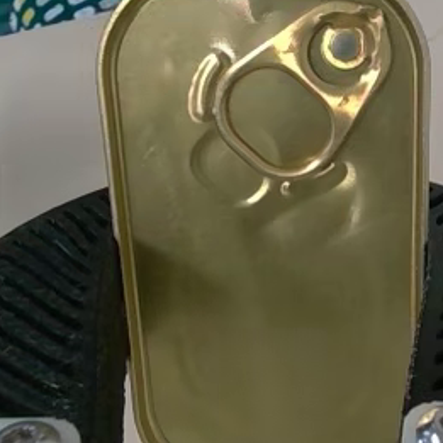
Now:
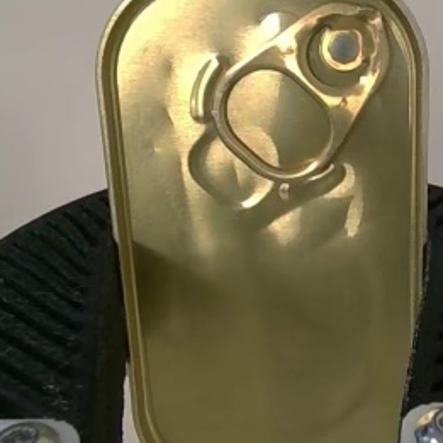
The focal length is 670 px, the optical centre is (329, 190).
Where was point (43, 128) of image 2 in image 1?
hidden
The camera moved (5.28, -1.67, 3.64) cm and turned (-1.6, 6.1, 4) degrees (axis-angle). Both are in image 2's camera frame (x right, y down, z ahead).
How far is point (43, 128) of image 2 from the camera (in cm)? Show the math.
Same point in image 1: hidden, so can't triangulate
Depth by eye ≈ 35.8 cm
